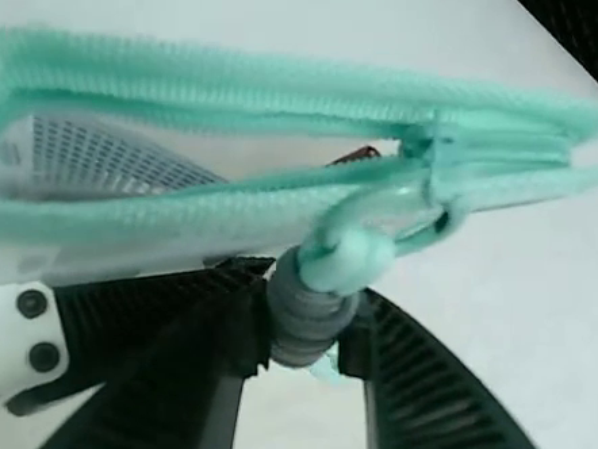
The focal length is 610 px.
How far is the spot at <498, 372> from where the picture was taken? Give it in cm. Approximately 32.5 cm.
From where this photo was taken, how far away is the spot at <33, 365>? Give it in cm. Approximately 11.3 cm.
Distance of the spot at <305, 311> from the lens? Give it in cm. Approximately 11.7 cm.
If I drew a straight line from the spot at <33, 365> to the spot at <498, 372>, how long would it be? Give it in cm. Approximately 26.7 cm.
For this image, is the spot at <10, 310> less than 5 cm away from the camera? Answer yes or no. No.
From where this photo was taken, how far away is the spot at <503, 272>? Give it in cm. Approximately 35.4 cm.
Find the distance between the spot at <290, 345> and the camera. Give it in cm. Approximately 12.5 cm.
